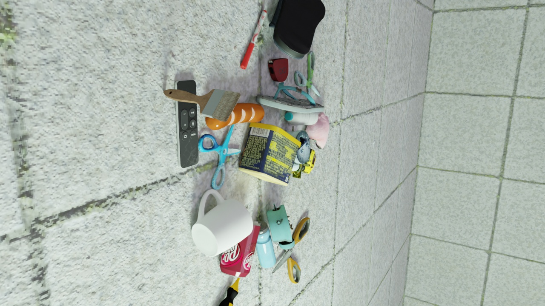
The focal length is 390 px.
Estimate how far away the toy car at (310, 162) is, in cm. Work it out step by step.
Edges: (315, 152), (303, 172)
Actual span ≈ 6.3 cm
Span in the image = √((315 - 303)² + (172 - 152)²) = 23 px
Distance = focal length · actual span / span in the image = 390 · 6.3 / 23 = 106.8 cm
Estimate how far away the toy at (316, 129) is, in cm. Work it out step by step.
Edges: (328, 118), (309, 138)
Actual span ≈ 7.5 cm
Span in the image = √((328 - 309)² + (138 - 118)²) = 28 px
Distance = focal length · actual span / span in the image = 390 · 7.5 / 28 = 104.5 cm
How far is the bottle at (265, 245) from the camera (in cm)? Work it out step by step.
Edges: (261, 229), (270, 268)
Actual span ≈ 9.2 cm
Span in the image = √((270 - 261)² + (268 - 229)²) = 40 px
Distance = focal length · actual span / span in the image = 390 · 9.2 / 40 = 89.7 cm
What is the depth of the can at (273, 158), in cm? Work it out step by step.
Edges: (277, 126), (260, 179)
Actual span ≈ 12.1 cm
Span in the image = √((277 - 260)² + (179 - 126)²) = 56 px
Distance = focal length · actual span / span in the image = 390 · 12.1 / 56 = 84.3 cm
